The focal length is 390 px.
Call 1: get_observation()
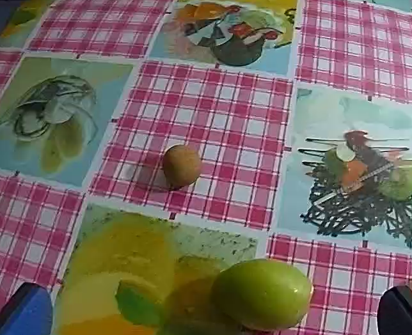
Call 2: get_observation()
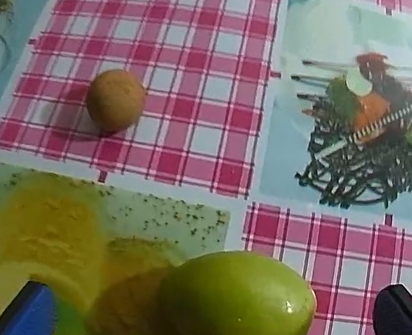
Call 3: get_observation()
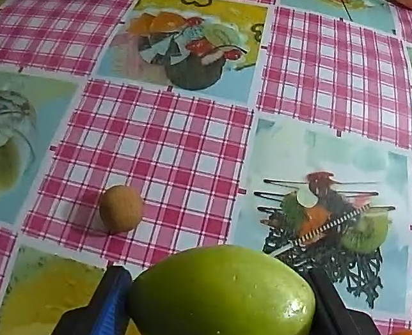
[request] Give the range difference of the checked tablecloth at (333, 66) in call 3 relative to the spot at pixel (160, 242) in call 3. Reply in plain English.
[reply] The distance from the camera to the checked tablecloth at (333, 66) in call 3 exceeds that to the spot at pixel (160, 242) in call 3 by 0.069m.
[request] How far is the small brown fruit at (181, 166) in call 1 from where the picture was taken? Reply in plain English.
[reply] Along the camera's viewing axis, the small brown fruit at (181, 166) in call 1 is 0.242m out.
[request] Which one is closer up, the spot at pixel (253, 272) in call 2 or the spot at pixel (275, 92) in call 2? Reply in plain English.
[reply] Between the spot at pixel (275, 92) in call 2 and the spot at pixel (253, 272) in call 2, the nearer to the camera turns out to be the spot at pixel (253, 272) in call 2.
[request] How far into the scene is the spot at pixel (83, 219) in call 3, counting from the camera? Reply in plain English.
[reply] The z-distance from the camera to the spot at pixel (83, 219) in call 3 is 0.228m.
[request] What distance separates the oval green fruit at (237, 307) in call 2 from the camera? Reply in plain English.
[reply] Looking through the camera, the oval green fruit at (237, 307) in call 2 is about 0.113m away.
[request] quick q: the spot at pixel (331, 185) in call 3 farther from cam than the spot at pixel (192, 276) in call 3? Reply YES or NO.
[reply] YES
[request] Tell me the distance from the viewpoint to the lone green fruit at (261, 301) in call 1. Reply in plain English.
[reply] The estimated depth of the lone green fruit at (261, 301) in call 1 from the camera is 0.188m.
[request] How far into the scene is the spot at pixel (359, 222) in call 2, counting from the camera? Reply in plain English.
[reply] The estimated depth of the spot at pixel (359, 222) in call 2 from the camera is 0.155m.
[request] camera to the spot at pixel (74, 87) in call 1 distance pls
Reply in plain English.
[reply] The camera is separated from the spot at pixel (74, 87) in call 1 by 0.307m.
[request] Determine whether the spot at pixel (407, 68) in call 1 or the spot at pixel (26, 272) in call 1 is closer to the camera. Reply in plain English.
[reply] Comparing how far the spot at pixel (407, 68) in call 1 and the spot at pixel (26, 272) in call 1 are from the camera, the nearer is the spot at pixel (26, 272) in call 1.
